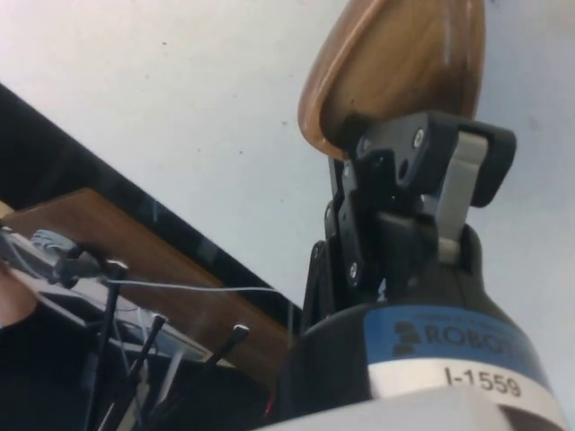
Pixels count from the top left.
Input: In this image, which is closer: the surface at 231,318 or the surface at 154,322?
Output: surface at 231,318
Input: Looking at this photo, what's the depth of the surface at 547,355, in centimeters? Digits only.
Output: 56.7
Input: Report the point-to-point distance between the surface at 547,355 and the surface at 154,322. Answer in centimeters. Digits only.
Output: 86.8
